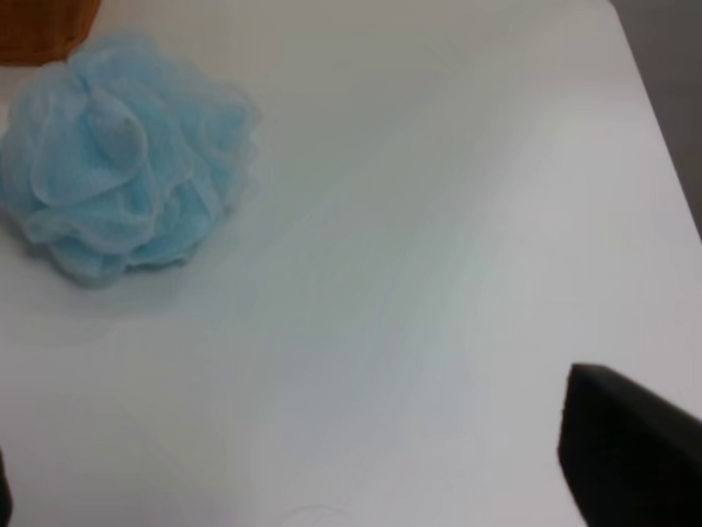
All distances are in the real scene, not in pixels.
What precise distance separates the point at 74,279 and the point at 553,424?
0.248 meters

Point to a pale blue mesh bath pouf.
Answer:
(115, 171)

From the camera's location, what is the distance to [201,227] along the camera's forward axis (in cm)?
33.0

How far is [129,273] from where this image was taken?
0.343 m

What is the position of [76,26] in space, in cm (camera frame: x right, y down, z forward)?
(-16.2, -13.8, 40.0)

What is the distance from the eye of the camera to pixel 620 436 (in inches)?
3.91

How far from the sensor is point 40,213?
0.297m

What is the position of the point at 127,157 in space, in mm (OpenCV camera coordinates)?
(-94, -43, 283)

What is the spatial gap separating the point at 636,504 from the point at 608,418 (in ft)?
0.042

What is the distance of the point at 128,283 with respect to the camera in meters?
0.339

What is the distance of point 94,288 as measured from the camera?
1.108 feet

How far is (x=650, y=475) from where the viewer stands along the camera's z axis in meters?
0.093

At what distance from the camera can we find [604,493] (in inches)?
4.00
